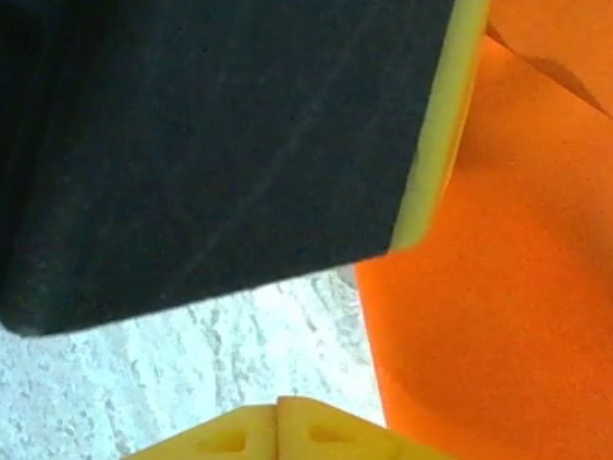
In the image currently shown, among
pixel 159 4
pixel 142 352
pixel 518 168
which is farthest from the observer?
pixel 142 352

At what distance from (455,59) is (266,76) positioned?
23 mm

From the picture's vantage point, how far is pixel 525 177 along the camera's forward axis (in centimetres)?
10.6

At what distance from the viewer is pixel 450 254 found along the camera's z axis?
11.2 cm

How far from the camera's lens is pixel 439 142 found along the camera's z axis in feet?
0.24

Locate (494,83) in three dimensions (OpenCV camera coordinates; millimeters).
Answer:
(28, -22, 106)

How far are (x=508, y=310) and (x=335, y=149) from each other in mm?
55

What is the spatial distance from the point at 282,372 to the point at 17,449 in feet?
0.22

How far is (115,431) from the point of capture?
14.3 centimetres

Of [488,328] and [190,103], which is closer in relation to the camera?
[190,103]

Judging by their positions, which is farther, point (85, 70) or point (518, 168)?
point (518, 168)

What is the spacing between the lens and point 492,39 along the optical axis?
10.5cm

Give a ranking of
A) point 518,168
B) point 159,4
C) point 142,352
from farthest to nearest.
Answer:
point 142,352, point 518,168, point 159,4

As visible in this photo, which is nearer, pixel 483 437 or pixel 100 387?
pixel 483 437

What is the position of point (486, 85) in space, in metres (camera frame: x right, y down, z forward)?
(0.027, -0.021, 0.106)

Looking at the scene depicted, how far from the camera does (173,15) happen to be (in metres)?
0.05

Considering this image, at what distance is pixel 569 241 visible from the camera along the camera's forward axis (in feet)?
0.34

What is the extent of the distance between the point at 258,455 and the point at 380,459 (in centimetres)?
1.3

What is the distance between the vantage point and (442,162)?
7.5 centimetres

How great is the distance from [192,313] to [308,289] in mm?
24

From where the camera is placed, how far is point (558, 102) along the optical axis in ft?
0.34

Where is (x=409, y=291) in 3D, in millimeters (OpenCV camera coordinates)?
(16, 10, 116)

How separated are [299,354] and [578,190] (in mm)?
53
